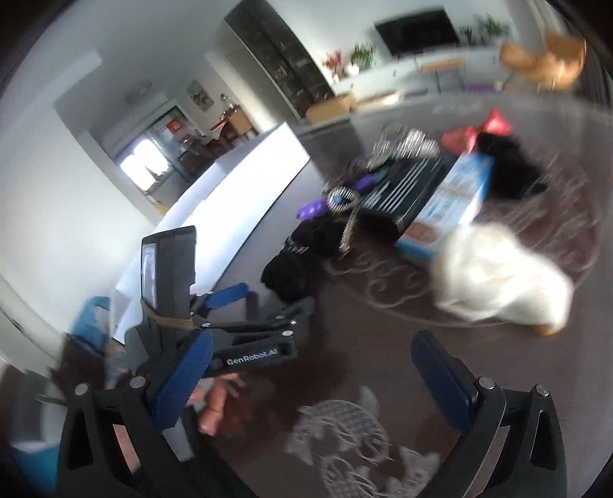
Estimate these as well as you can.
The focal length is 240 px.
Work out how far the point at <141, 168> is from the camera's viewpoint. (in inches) 142.8 in.
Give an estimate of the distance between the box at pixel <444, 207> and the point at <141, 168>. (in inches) 209.9 in.
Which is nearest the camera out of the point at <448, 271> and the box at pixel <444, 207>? The point at <448, 271>.
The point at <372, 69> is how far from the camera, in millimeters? 2055 mm.
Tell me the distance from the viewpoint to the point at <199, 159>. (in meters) 4.322 m.
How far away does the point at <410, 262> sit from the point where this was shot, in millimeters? 195 mm.
